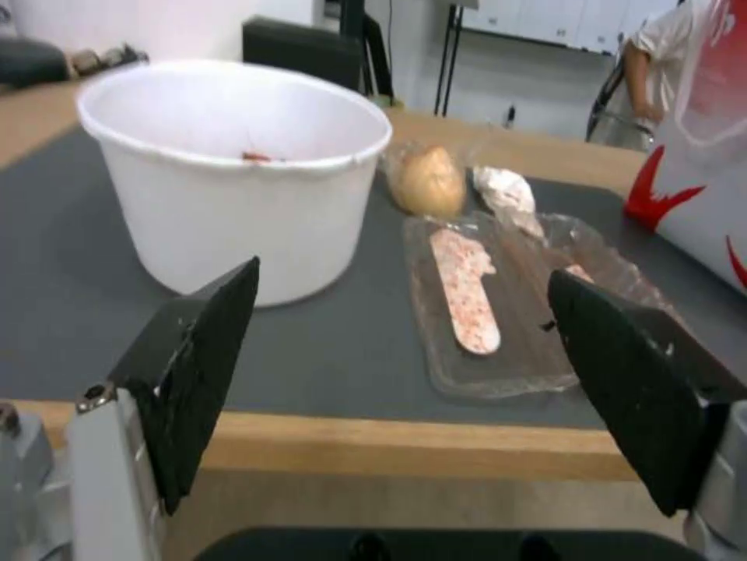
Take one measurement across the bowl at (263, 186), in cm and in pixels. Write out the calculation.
Physical size ≈ 18.6 cm
Edges: (104, 159), (367, 204)
Size in pixels = √((367 − 104)² + (204 − 159)²) = 267 px
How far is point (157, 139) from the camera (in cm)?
34.3
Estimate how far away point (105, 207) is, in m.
0.35
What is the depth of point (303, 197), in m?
0.25
